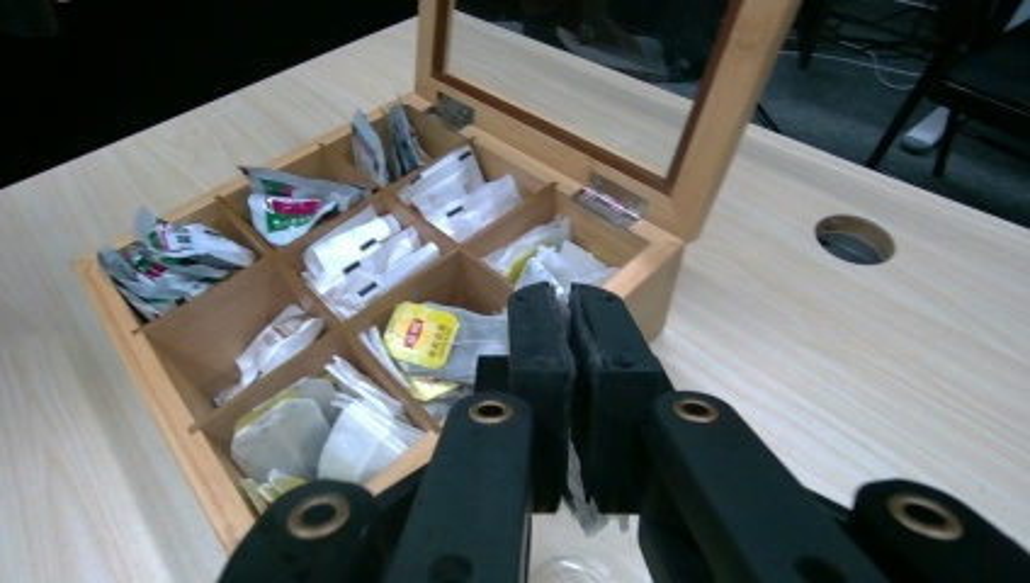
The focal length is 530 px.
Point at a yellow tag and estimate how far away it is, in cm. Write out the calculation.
Location: (419, 334)
Endpoints: (386, 325), (449, 343)
Span in the image = √((449 - 386)² + (343 - 325)²) = 66 px
Actual span ≈ 3.1 cm
Distance = focal length × actual span / span in the image = 530 × 3.1 / 66 = 24.9 cm
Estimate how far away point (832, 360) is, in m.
0.30
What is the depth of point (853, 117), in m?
1.54
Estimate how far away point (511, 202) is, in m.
0.32
